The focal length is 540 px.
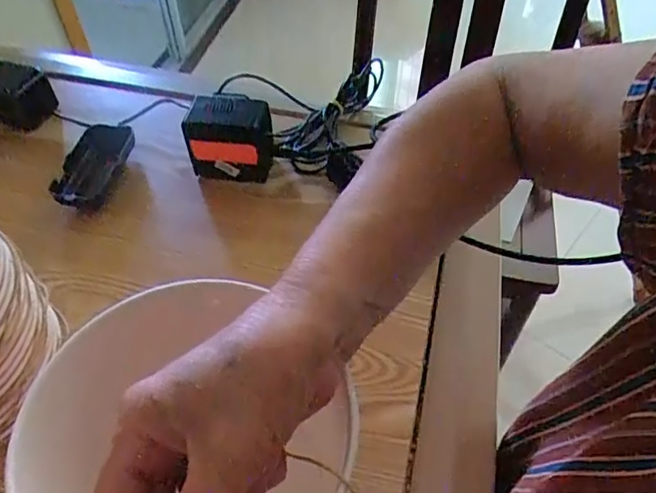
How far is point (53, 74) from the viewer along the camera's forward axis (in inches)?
27.48

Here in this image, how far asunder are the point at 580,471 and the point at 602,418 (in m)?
0.051

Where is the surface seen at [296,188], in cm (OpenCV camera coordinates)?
(-3.2, -6.0, 55.5)

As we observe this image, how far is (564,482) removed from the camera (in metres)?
0.287

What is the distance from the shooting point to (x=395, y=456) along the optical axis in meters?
0.384

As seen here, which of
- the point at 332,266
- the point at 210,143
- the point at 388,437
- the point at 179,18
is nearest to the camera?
the point at 332,266

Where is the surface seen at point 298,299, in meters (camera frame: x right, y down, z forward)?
(-0.013, 0.023, 0.234)

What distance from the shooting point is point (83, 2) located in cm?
224.8

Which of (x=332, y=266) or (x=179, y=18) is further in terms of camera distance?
(x=179, y=18)

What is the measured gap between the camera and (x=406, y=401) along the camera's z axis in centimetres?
41.0

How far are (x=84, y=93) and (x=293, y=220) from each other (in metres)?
0.350

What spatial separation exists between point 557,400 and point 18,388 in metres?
0.367

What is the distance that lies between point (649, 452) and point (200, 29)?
2.393m

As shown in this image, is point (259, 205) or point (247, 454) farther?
point (259, 205)

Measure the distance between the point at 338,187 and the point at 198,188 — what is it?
0.479 ft

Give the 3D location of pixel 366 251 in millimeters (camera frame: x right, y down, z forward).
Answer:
(19, 3, 273)

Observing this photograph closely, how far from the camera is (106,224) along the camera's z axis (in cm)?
52.7

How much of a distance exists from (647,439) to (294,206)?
366 millimetres

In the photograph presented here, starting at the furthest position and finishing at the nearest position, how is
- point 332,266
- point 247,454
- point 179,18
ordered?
point 179,18 → point 332,266 → point 247,454

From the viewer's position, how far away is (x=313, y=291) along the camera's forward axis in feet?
0.776

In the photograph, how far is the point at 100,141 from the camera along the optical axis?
0.576 meters

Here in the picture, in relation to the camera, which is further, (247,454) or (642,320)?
(642,320)

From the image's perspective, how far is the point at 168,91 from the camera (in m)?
0.662
